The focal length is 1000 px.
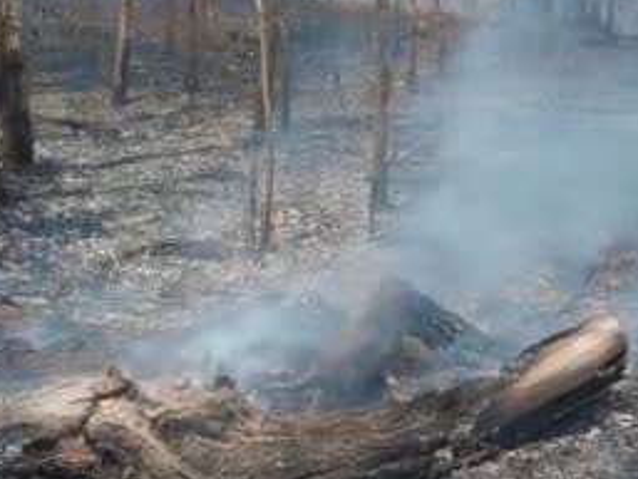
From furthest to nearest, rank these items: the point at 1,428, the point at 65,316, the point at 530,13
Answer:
the point at 530,13 → the point at 65,316 → the point at 1,428

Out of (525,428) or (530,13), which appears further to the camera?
(530,13)

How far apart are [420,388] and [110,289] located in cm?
329

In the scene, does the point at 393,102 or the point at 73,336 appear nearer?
the point at 73,336

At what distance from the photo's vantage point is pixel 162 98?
1605 centimetres

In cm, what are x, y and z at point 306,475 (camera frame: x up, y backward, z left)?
(-112, -473, 6)

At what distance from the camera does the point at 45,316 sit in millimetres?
7051

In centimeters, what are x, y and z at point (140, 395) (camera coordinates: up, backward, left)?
(-77, -492, 88)

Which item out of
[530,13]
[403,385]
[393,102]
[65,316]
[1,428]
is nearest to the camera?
[1,428]

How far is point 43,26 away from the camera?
67.2ft

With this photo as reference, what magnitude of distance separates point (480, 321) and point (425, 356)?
125cm

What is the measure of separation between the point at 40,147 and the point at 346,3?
509 inches

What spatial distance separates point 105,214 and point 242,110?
226 inches

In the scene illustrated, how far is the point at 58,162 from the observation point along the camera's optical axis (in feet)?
39.2

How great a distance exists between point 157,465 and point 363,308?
233 cm

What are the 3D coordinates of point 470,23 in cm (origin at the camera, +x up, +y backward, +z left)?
(518, -2384, -363)

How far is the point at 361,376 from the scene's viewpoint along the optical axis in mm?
5993

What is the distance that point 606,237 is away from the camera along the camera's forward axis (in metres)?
9.34

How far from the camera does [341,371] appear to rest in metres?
5.99

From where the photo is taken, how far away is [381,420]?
16.4ft

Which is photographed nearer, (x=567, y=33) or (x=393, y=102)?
(x=393, y=102)

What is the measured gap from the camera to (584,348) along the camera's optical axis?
5323mm

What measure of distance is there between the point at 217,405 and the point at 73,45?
51.4 feet
